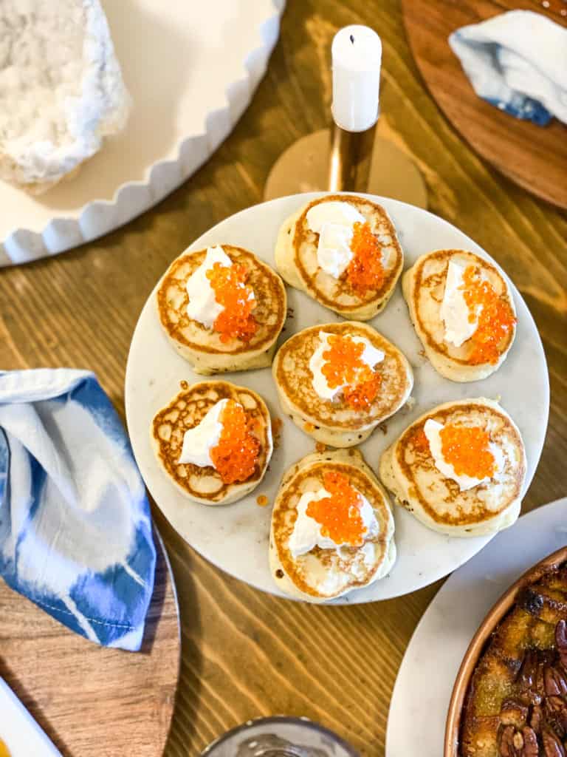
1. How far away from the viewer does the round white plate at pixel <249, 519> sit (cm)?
68.4 cm
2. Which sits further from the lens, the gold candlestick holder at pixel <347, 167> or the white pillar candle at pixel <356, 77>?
the gold candlestick holder
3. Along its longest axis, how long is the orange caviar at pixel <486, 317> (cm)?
5.6 cm
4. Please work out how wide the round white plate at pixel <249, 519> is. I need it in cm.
24.0 cm
